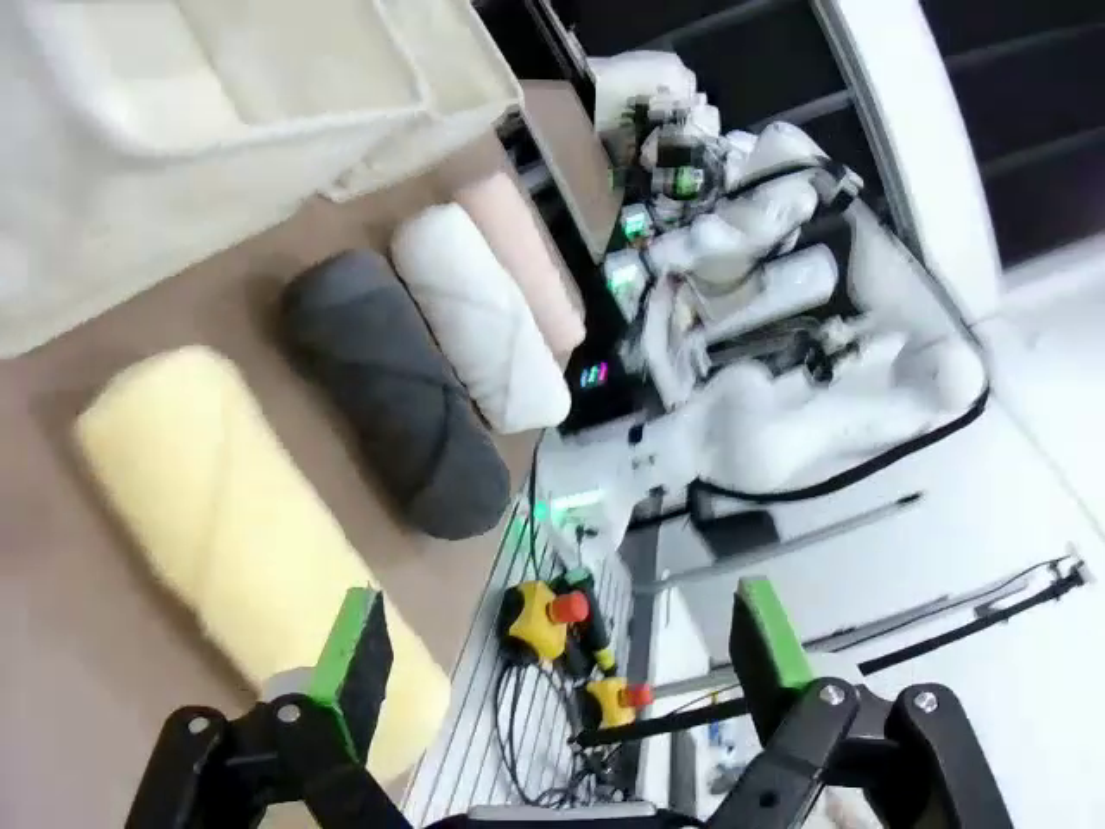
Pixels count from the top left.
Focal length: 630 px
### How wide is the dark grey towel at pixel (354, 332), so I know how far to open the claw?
7.1 centimetres.

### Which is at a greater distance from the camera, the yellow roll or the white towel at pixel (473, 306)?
The white towel.

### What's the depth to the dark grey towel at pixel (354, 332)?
35.1 centimetres.

